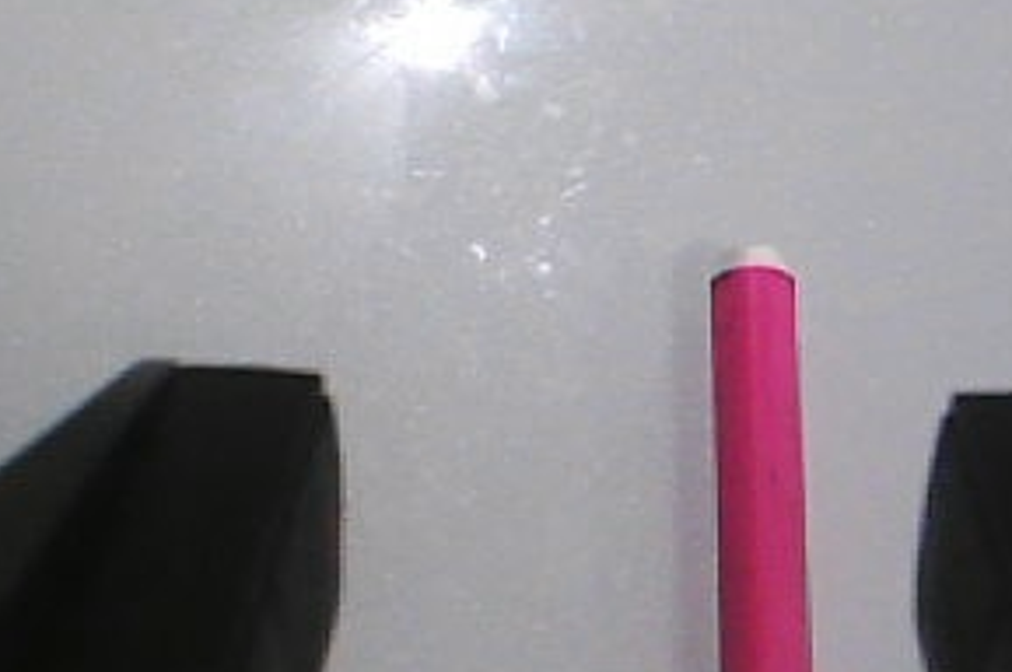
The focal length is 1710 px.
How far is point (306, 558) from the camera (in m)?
0.105
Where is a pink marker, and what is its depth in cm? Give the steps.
Position in the image: (758, 302)
Opposite edges: (724, 635), (808, 632)
Size in the image = √((808 − 724)² + (635 − 632)²) = 84 px
True size ≈ 1.4 cm
Distance = focal length × true size ÷ size in the image = 1710 × 1.4 ÷ 84 = 28.5 cm
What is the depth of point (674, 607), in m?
0.297
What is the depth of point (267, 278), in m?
0.320
